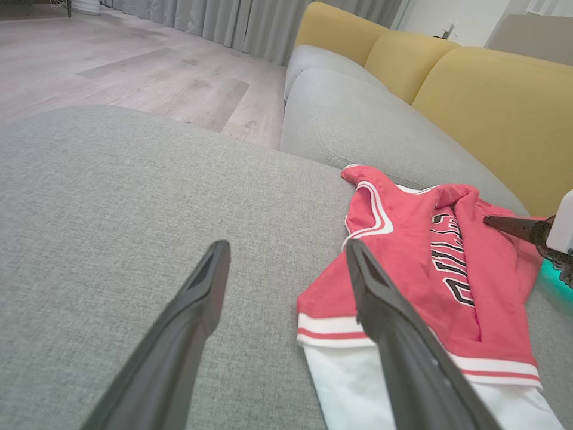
Query: distance the surface at <564, 63> and the surface at <180, 387>
In millimeters, please. Roughly is fine.
Result: 1614 mm
Query: Guess how far the surface at <197, 209> is from the lens. In millimeters, please. Roughly is fine.
Result: 227 mm
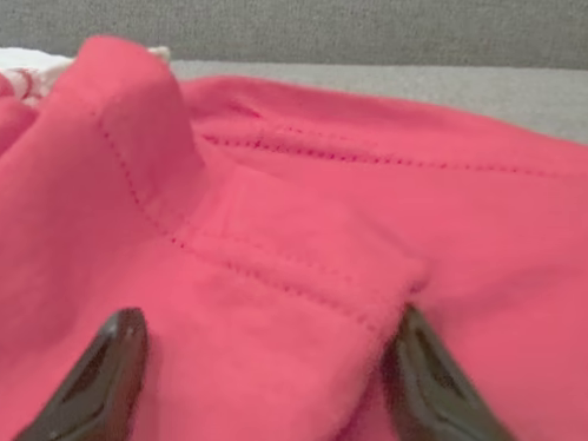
Query: distance the surface at <283, 15> and the surface at <159, 12>
In millimeters, please. Roughly is fine.
Result: 57 mm
Query: Guess how far the surface at <159, 12> is from the lens. In millimeters, please. Roughly is fine.
Result: 271 mm
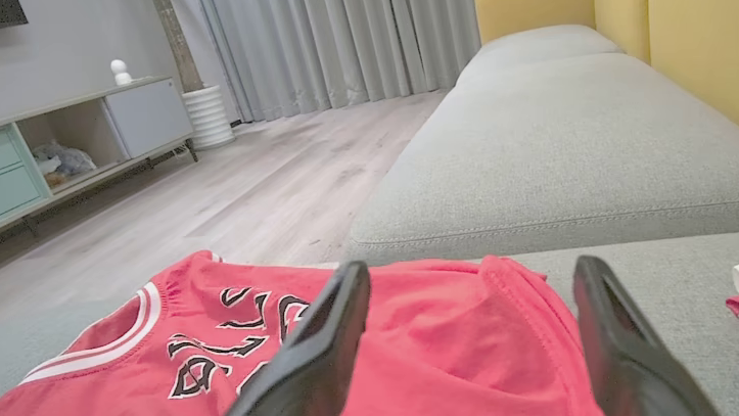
Query: distance the surface at <524, 44> and the surface at <295, 147>
In millimeters, please. Roughly is fine.
Result: 1389 mm
Query: Guess how far the surface at <335, 390> is from the lens. In millimeters, please. Roughly is fine.
Result: 87 mm
